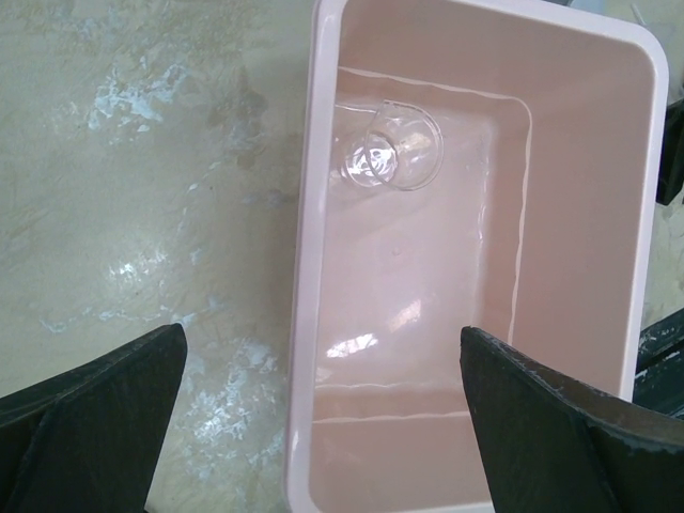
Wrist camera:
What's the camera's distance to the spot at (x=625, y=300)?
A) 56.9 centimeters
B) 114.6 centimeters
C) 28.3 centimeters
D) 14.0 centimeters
C)
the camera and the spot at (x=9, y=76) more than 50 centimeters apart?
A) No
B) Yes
A)
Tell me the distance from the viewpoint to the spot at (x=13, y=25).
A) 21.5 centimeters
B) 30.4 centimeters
B)
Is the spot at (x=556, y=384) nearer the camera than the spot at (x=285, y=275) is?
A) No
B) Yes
B)
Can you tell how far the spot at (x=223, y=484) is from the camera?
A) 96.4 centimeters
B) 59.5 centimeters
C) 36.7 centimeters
C)
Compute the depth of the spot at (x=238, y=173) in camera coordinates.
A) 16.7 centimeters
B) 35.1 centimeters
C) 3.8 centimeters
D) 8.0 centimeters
B)
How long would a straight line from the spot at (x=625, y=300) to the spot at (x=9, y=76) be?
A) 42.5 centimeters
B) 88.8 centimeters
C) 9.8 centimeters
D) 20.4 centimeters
A)
